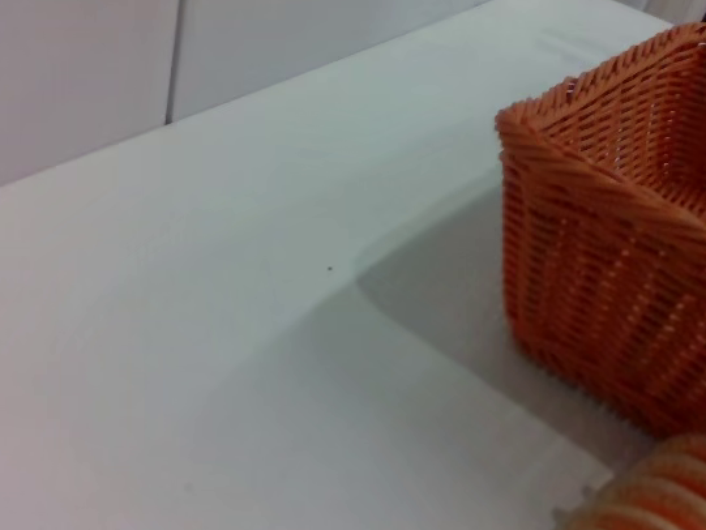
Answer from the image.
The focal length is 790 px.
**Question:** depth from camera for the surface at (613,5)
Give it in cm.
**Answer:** The surface at (613,5) sits about 82.8 centimetres away.

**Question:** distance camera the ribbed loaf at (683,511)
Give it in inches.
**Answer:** Looks like 8.9 inches.

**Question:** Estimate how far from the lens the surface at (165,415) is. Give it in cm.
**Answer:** 26.5 centimetres from the camera.

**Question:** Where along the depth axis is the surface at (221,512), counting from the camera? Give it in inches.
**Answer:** The surface at (221,512) sits about 9.5 inches away.

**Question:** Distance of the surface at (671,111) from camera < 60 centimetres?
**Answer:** Yes

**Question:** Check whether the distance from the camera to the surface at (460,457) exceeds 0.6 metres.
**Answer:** No

